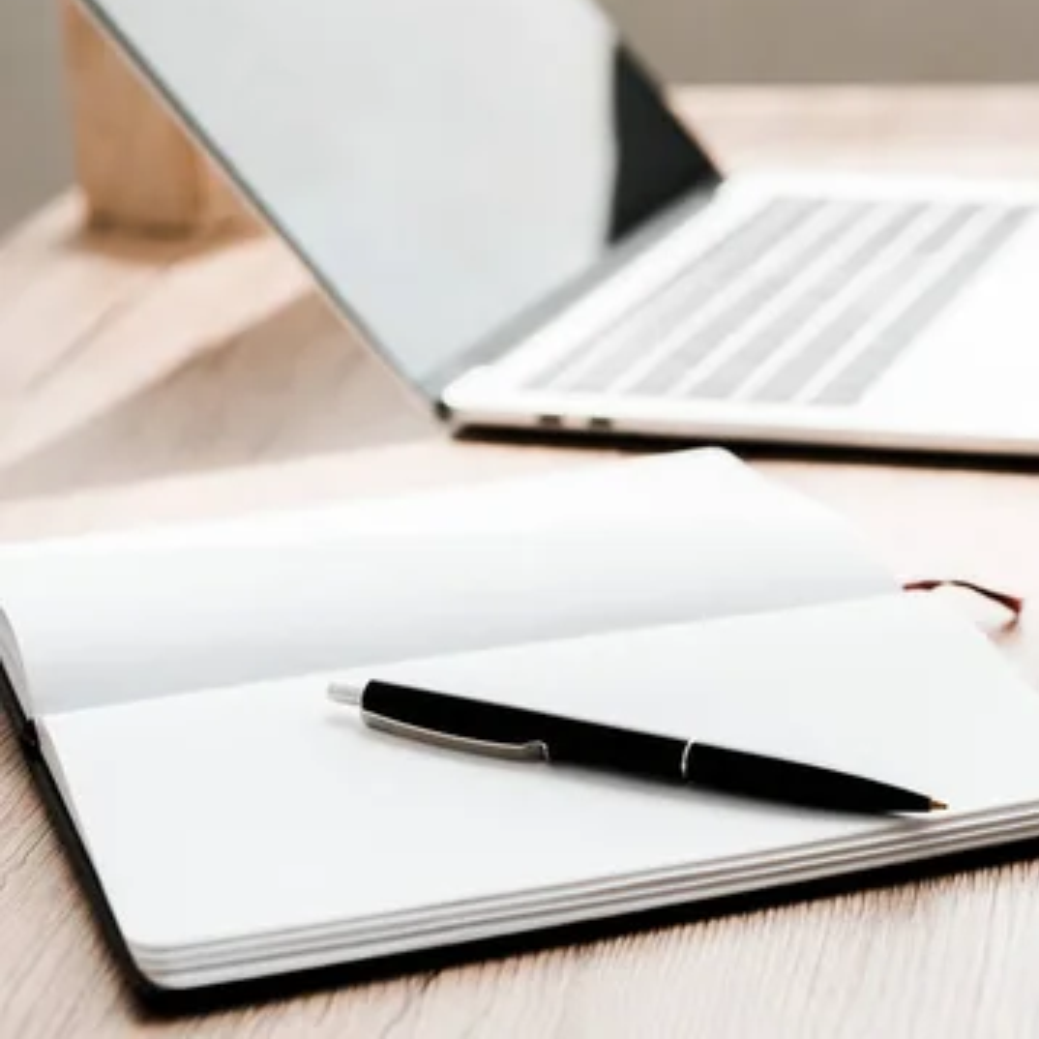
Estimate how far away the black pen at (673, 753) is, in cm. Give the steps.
Edge pixels: (331, 699), (933, 812)
Physical size across the line of sight ≈ 14.3 cm
Apparent size = √((933 − 331)² + (812 − 699)²) = 613 px
Focal length ≈ 3700 px
Distance = focal length × physical size / apparent size = 3700 × 14.3 / 613 = 86.3 cm
